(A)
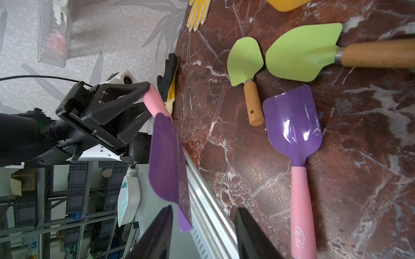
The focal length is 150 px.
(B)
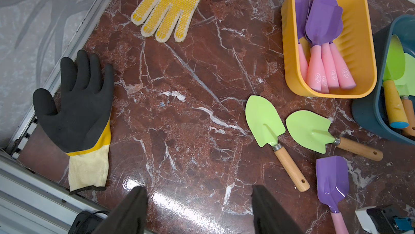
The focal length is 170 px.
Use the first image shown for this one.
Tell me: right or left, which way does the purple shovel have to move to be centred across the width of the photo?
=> Left
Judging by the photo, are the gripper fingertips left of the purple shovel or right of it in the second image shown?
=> Left
